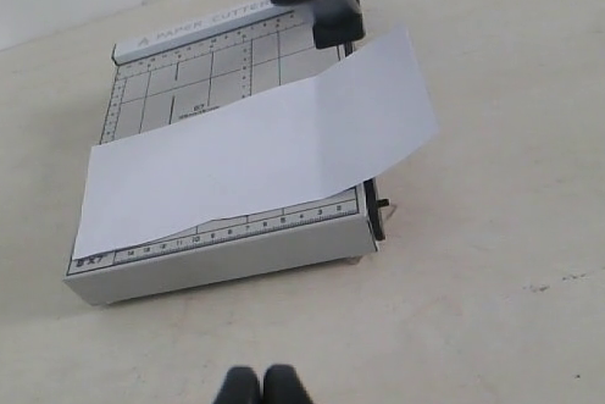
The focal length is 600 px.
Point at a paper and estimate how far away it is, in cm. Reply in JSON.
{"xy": [300, 142], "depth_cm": 34.9}
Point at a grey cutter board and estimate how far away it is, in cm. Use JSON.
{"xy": [233, 54], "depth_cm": 42.8}
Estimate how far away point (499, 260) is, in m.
0.304
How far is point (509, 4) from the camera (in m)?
0.418
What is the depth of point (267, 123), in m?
0.369
